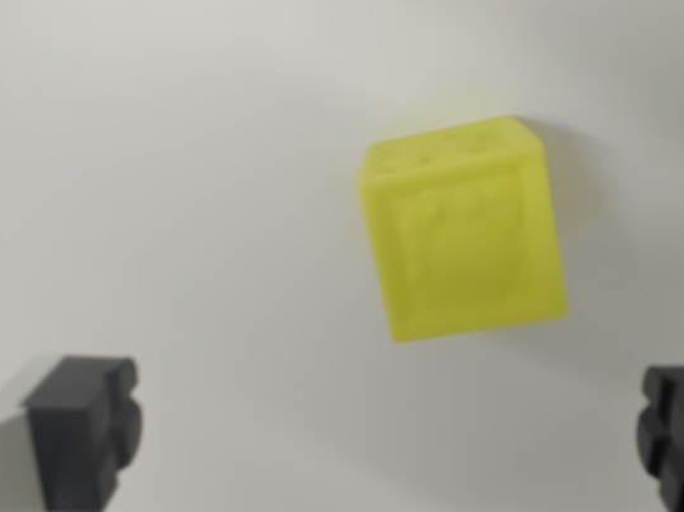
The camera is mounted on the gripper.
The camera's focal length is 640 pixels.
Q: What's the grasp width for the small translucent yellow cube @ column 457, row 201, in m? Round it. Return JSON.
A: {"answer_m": 0.05}
